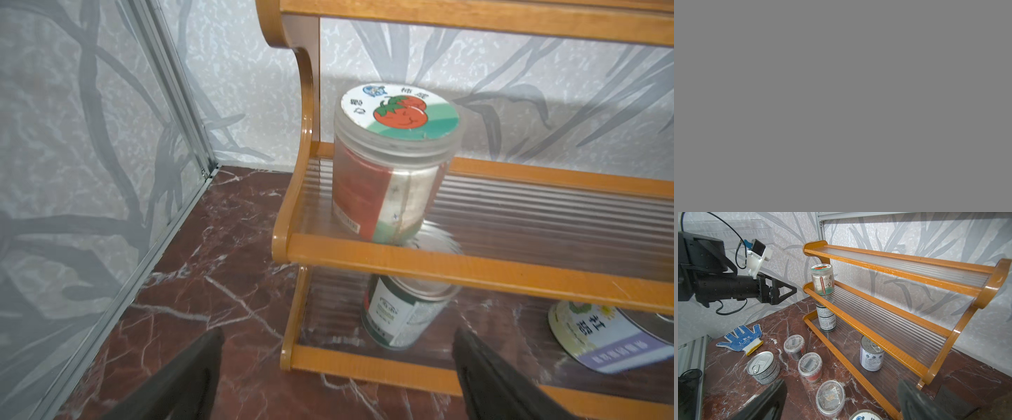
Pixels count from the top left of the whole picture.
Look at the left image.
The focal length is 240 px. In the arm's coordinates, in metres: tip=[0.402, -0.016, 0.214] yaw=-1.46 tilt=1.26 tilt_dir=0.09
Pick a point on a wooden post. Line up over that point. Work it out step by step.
Wooden post: at (295, 319)
Spot straight below the gripper: (326, 414)
Error right in the image ≈ -0.036 m
Error up in the image ≈ 0.070 m
Image right, in the arm's axes = (cos(yaw), sin(yaw)) = (cos(-1.46), sin(-1.46)) = (0.111, -0.994)
Image up, in the arm's axes = (-sin(yaw), cos(yaw)) = (0.994, 0.111)
Move = error right * image right + error up * image up = -0.036 * (0.111, -0.994) + 0.070 * (0.994, 0.111) = (0.066, 0.044) m
Target = tip + move = (0.402, -0.016) + (0.066, 0.044) = (0.468, 0.028) m
Length of the move = sqrt(0.066^2 + 0.044^2) = 0.079 m
Lined up to begin with (within 0.02 m)? 0.079 >= 0.02, so no
